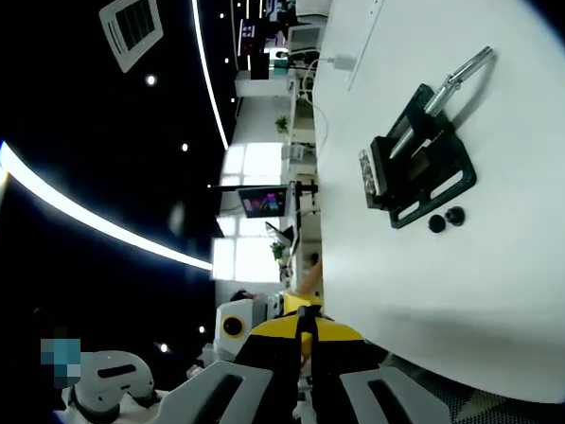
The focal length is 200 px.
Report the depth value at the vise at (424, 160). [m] 0.16
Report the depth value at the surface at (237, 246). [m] 4.51
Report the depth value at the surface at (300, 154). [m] 4.33
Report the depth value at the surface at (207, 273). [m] 4.12
